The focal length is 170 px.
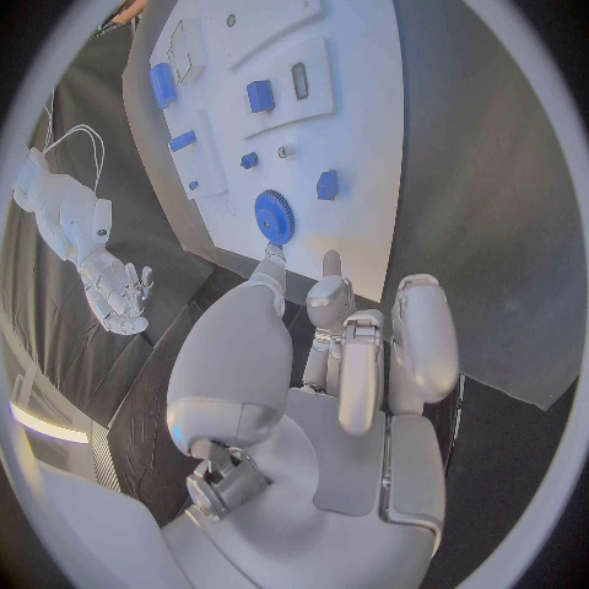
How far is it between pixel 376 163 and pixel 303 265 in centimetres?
14.9

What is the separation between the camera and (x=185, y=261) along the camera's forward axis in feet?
3.544

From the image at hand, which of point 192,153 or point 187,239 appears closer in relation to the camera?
point 192,153

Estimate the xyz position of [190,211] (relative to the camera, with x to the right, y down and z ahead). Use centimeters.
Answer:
(-29.0, -18.7, 37.6)

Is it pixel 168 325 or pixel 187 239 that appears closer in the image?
pixel 187 239

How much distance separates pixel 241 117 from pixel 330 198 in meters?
0.127

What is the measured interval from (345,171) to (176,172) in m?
0.408

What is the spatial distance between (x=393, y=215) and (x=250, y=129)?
160 mm

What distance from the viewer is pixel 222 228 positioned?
1.053 feet

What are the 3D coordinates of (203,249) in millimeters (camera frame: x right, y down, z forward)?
(-308, -125, 485)

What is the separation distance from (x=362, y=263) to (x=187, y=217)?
1.626 ft

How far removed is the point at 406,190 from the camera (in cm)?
11.0

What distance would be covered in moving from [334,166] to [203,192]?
24.6cm

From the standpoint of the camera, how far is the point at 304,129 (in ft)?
0.397

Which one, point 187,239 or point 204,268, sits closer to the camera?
point 187,239

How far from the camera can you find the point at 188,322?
1051mm

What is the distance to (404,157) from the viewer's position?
0.313 feet

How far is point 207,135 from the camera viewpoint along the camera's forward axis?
0.170 meters

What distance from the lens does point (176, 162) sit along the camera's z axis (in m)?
0.241

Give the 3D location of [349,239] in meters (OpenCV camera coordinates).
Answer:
(0.056, -0.049, 0.168)

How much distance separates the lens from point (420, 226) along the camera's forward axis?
0.118 m

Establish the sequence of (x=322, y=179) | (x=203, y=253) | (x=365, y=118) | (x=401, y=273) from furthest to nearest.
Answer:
(x=203, y=253)
(x=401, y=273)
(x=322, y=179)
(x=365, y=118)

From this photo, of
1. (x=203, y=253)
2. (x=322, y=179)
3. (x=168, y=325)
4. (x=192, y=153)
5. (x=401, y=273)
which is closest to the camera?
(x=322, y=179)
